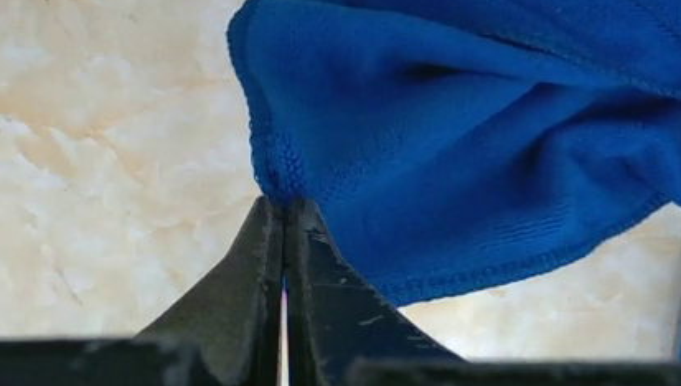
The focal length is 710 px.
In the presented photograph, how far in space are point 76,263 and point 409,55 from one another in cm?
16.6

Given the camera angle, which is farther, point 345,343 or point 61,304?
point 61,304

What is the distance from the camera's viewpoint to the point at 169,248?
29.4cm

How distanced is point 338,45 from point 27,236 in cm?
16.0

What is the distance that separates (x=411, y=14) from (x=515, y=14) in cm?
3.6

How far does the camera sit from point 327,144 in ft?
0.781

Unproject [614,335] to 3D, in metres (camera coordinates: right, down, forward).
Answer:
(0.105, 0.055, 0.291)

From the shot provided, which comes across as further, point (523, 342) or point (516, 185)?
point (523, 342)

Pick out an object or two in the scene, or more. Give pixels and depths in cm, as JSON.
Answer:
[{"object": "blue towel", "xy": [518, 127], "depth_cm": 25.7}]

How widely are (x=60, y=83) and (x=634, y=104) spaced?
0.218m

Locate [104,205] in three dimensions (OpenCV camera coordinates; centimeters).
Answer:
(-9.8, 0.5, 29.1)

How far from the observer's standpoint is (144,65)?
272 mm

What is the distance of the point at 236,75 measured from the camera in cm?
26.5

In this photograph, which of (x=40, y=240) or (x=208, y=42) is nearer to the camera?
(x=208, y=42)

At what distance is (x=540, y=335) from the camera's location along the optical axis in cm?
29.3

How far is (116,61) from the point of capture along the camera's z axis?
0.895ft

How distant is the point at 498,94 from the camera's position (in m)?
0.247

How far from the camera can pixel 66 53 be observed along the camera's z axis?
0.896 feet
